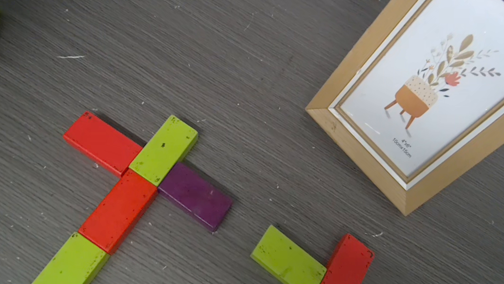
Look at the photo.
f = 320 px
width of the purple block located at (185, 188) in scene ... 3 centimetres.
the purple block located at (185, 188) length estimate ... 6 centimetres.
the lime green building block located at (175, 137) - width ... 3 centimetres.
the lime green building block located at (175, 137) real-world length ... 6 centimetres.
camera-to-purple block located at (185, 188) distance ... 27 centimetres.
estimated depth of the lime green building block located at (175, 137) ... 28 centimetres.
